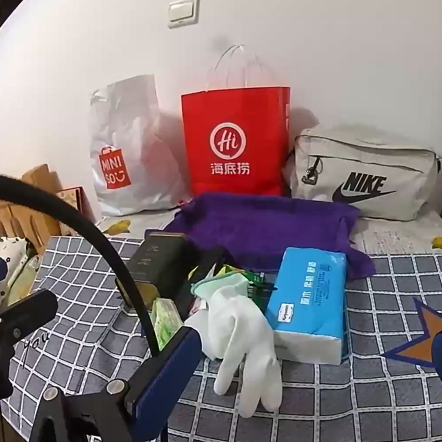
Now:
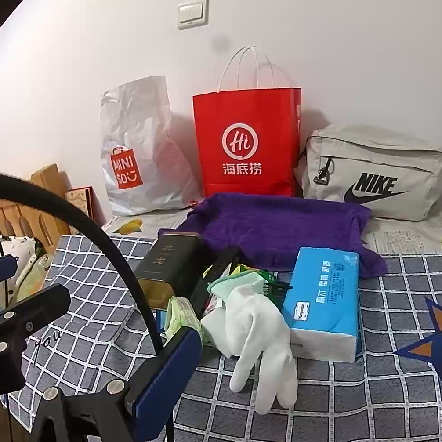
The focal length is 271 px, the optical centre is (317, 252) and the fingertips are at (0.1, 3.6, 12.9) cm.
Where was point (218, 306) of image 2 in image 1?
[202, 307]
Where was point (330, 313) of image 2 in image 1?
[314, 315]
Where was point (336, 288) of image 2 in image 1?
[321, 290]
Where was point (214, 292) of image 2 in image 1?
[197, 294]
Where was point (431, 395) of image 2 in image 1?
[419, 398]
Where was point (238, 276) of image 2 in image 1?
[222, 277]
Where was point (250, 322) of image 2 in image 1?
[232, 324]
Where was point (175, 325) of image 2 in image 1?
[159, 327]
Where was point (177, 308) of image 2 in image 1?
[161, 309]
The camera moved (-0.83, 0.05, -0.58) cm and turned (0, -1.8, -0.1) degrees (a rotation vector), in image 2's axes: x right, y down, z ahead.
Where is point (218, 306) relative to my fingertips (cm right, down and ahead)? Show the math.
Same point in image 1: (202, 307)
Lens distortion: too large to triangulate
Depth ≈ 29.4 cm
Right of the camera ≈ -11.4 cm
Down from the camera ≈ 6.2 cm
Offset = (right, down, depth) − fingertips = (-11.4, 6.2, 29.4) − (0.1, 3.6, 12.9) = (-11.5, 2.6, 16.5) cm
If I closed now, would that point be between the fingertips? no
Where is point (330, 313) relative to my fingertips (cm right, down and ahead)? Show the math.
Same point in image 1: (314, 315)
Lens distortion: small
Corrected for the turn = (314, 315) rotated by (0, 1.8, 0.1) degrees = (322, 315)
Shift in x = 322 − 330 = -8 px, too small to triangulate
Depth ≈ 29.5 cm
Right of the camera ≈ 1.4 cm
Down from the camera ≈ 6.8 cm
Offset = (right, down, depth) − fingertips = (1.4, 6.8, 29.5) − (0.1, 3.6, 12.9) = (1.3, 3.2, 16.6) cm
If I closed now, would that point be between the fingertips? no
